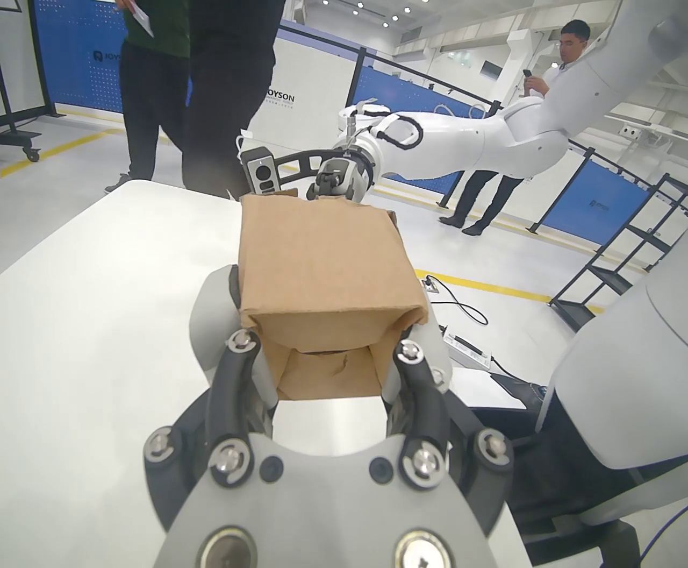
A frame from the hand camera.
Camera-to-point at 343,59 range, in meters?
2.25
Between the point at 368,435 and the point at 502,322, what's the distance, in meters?
1.75
dist the point at 91,119 to the point at 446,262, in meters?
3.83
Is it the case that the point at 105,215 lies farther from the camera than the point at 502,322?
No
which of the point at 368,435 and the point at 517,290 does the camera see from farther away
point at 517,290
Say the depth of the point at 91,119. Use meters.
2.49
Find the distance between the point at 446,262 and the camera. Use meters.
2.10
